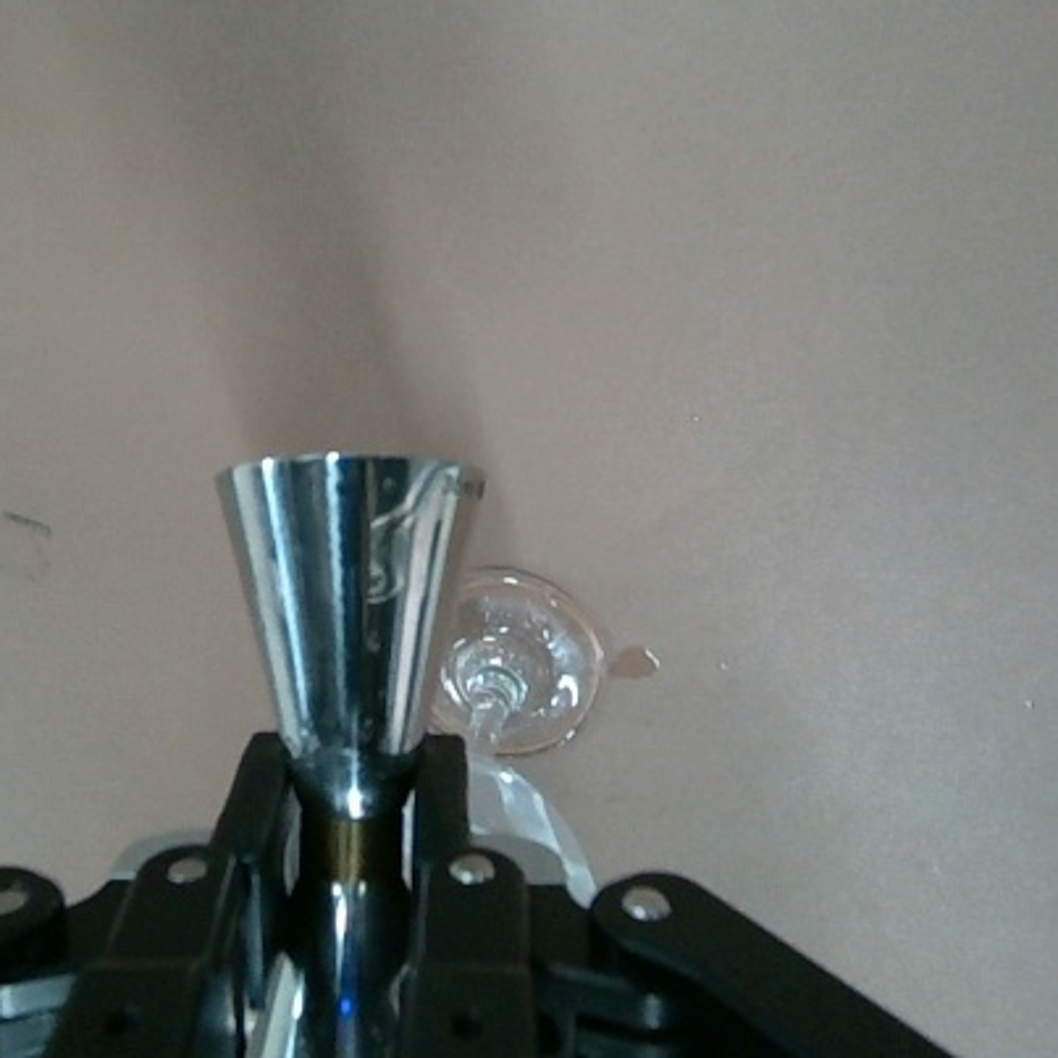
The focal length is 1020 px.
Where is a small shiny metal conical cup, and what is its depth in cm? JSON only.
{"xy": [347, 542], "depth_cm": 13.9}
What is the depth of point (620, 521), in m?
0.332
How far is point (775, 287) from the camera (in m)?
0.306
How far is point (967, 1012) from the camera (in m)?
0.346
